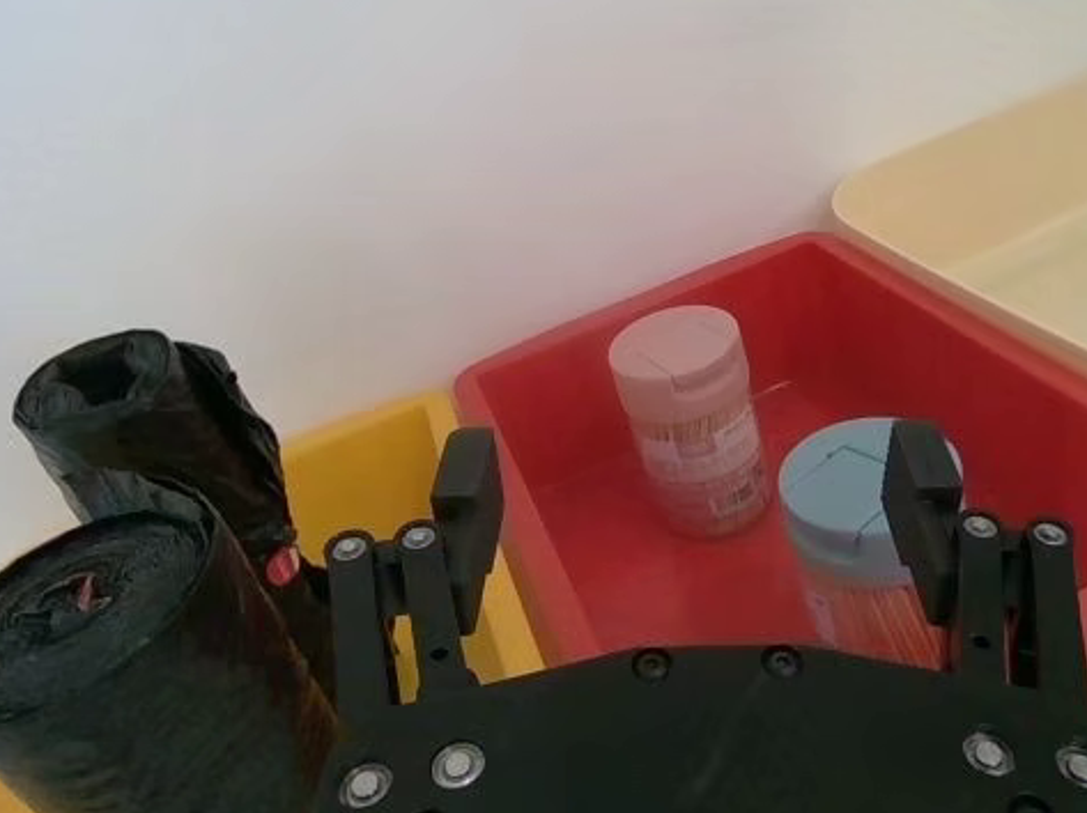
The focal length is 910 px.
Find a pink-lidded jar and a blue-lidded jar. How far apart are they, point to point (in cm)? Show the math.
Pink-lidded jar: pixel (688, 419), depth: about 33.5 cm
Blue-lidded jar: pixel (856, 513), depth: about 24.1 cm
Gap across the image: about 4.7 cm
Depth gap = 33.5 - 24.1 = 9.4 cm
Total distance = sqrt(gap across the image^2 + depth gap^2) = sqrt(4.7^2 + 9.4^2) = 10.5 cm
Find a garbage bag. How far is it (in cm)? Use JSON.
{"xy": [109, 731], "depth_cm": 13.4}
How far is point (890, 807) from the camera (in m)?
0.100
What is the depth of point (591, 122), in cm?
38.8
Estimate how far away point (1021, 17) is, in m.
0.463
